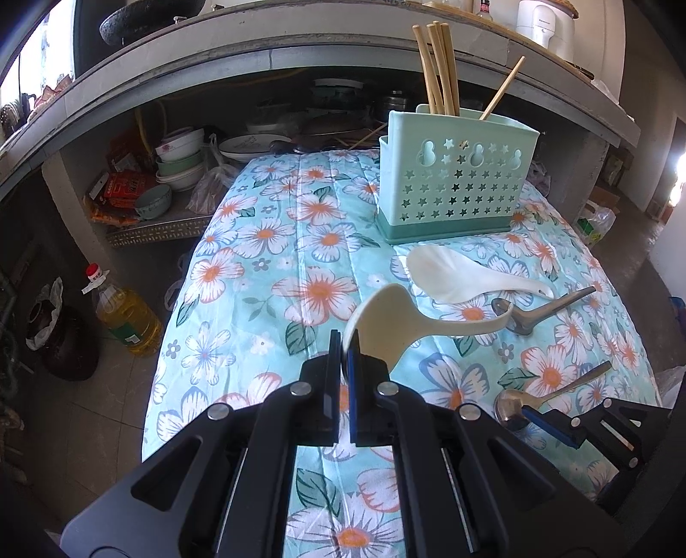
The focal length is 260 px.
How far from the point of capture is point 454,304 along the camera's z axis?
0.717ft

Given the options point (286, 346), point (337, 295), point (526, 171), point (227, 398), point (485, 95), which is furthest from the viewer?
point (485, 95)

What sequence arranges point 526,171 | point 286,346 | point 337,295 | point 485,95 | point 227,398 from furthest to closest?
point 485,95 > point 526,171 > point 337,295 > point 286,346 > point 227,398

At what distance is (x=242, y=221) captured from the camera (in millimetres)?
290

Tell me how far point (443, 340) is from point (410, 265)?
7.4cm

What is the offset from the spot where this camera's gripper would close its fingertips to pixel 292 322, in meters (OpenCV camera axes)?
(-0.040, 0.003, 0.069)

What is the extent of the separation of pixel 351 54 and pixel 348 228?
0.287 m

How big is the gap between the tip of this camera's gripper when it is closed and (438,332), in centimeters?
6.4

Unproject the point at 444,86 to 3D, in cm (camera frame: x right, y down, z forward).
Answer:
(8.4, -15.7, 17.0)

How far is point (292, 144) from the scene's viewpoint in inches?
17.85

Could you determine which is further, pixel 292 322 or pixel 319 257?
pixel 319 257

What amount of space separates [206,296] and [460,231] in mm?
281

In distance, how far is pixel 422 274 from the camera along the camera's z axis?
23.2 cm

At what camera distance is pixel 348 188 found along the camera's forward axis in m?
0.346

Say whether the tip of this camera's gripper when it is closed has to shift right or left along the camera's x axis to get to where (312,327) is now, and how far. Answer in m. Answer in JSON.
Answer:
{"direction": "left", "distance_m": 0.025}

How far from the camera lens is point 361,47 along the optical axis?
0.291 meters

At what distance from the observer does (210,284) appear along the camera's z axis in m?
0.220

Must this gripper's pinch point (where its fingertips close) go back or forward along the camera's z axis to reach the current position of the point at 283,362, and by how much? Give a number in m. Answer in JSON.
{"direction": "forward", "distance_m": 0.043}

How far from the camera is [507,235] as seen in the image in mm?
277

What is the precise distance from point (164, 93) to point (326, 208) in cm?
37.2

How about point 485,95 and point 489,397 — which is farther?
point 485,95

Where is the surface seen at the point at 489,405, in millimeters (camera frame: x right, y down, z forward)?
(105, 96, 153)

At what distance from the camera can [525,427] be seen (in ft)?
0.442

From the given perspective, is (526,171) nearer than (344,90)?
Yes

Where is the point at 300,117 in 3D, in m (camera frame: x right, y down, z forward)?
(-0.132, -0.463, 0.679)

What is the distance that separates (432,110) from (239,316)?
255 mm

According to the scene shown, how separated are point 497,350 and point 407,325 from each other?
106mm
